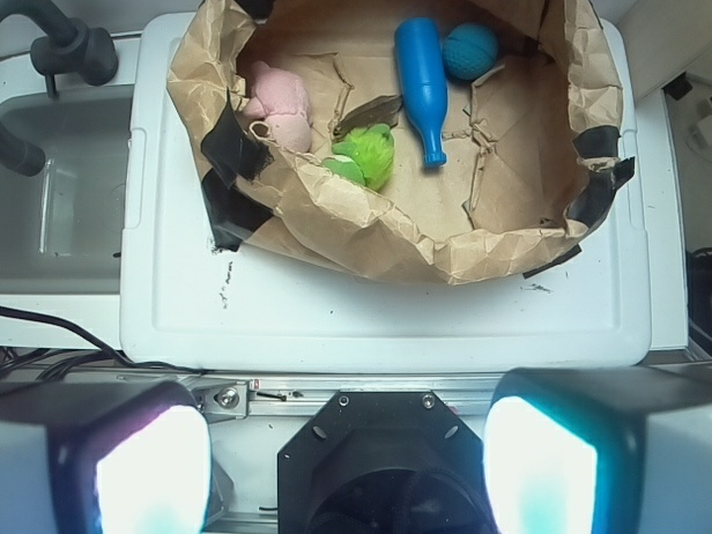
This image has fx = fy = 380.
[request] please estimate depth for the surface at (169, 205)
I need it in inches. Round it.
[reply] 11 inches.
[request] Calculate the distance from the green plush turtle at (369, 153) to the teal ball at (469, 51). I need it in inches. Round it.
[reply] 4 inches.
[request] From this vantage point, how far off is the green plush turtle at (369, 153) in inches? Round it.
[reply] 10 inches.
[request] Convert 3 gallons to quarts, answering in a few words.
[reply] 12 quarts
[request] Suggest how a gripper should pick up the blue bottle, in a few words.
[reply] Grip it gently around the body.
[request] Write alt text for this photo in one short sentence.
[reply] A robot's gripper hovers near a brown paper bag holding a blue bottle, a ball and soft toys.
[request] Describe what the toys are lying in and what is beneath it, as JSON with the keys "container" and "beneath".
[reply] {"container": "open brown paper bag with black tape on it", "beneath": "white plastic lid or board"}
[request] Please tell me the depth of the teal ball at (469, 51) as seen from the camera. I need it in inches. Round it.
[reply] 11 inches.
